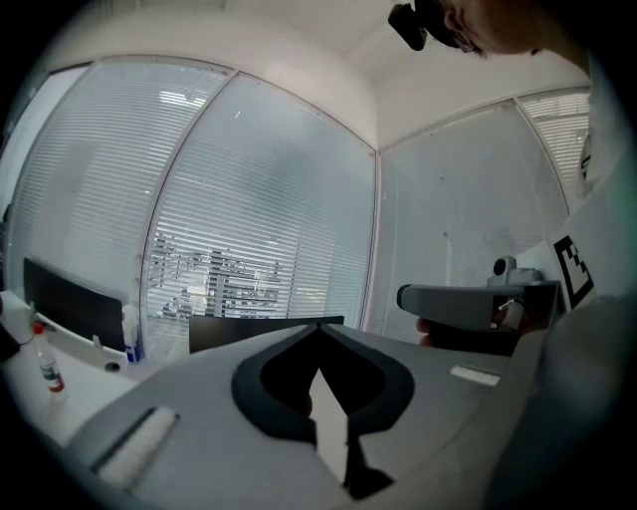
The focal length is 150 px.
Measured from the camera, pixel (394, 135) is 97.6cm away.
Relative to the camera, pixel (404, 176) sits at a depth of 90.0cm.
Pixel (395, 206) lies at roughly 93.7cm from the camera.
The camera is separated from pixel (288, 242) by 68.6cm.
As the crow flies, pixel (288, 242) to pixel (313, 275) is 21.2cm.
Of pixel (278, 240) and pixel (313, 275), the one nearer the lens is pixel (278, 240).
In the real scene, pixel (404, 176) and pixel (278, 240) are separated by 94.8cm, point to point.
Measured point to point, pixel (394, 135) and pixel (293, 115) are 84.6cm apart.
